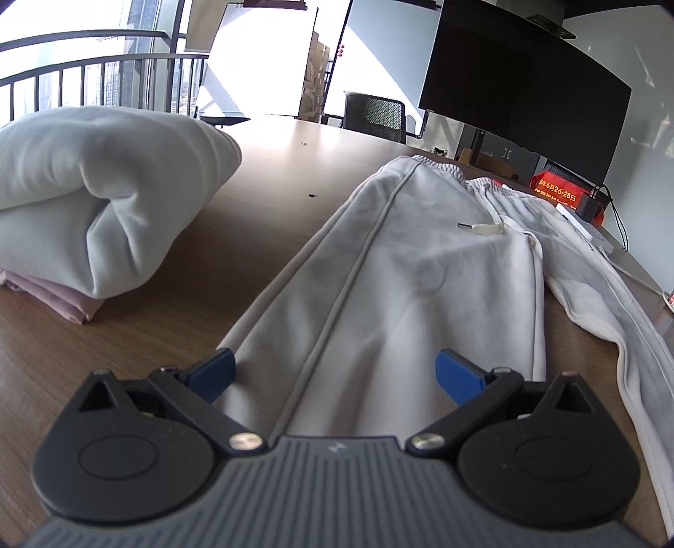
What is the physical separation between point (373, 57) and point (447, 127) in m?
0.651

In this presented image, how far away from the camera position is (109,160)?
11.9 centimetres

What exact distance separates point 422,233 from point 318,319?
18.5 cm

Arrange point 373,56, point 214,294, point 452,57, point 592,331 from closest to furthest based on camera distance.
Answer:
1. point 214,294
2. point 592,331
3. point 452,57
4. point 373,56

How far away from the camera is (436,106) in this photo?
147.7cm

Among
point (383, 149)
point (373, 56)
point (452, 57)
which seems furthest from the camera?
point (373, 56)

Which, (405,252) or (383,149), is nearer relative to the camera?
(405,252)

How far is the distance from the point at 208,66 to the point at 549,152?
2.107m

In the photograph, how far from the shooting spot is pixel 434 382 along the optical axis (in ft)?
0.581

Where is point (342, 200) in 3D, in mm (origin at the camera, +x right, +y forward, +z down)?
(6, 397, -98)

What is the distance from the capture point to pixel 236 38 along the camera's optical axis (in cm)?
140.0

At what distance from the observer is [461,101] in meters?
1.427

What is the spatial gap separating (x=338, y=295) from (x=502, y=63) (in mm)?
1800

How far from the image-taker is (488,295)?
10.38 inches

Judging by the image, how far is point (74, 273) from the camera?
13.3 cm

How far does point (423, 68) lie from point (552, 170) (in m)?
0.918

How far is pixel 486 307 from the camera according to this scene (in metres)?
0.249

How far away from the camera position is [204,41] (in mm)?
1461

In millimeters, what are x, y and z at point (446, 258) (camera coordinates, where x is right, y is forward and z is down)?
(107, 295, -17)

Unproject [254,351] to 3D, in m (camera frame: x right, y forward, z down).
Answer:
(-0.047, 0.168, 0.042)

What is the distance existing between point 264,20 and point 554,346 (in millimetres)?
2092

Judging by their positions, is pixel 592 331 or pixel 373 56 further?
pixel 373 56
